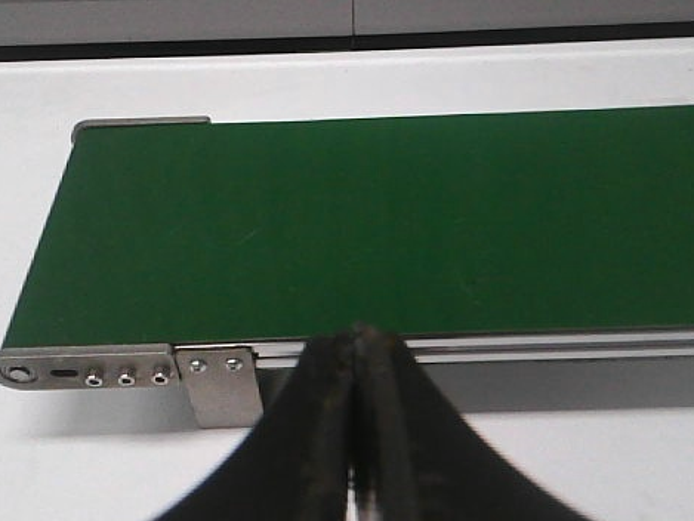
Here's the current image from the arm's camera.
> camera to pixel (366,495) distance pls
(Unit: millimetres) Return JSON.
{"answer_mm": 99}
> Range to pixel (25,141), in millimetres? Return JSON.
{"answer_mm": 510}
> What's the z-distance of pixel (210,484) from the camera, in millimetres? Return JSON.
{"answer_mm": 76}
